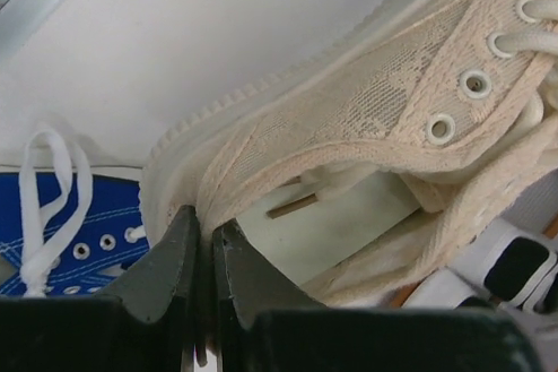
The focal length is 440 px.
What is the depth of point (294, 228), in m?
0.150
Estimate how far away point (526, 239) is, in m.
0.446
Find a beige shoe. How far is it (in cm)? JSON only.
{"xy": [427, 98], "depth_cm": 12.3}
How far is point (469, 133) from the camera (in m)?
0.125
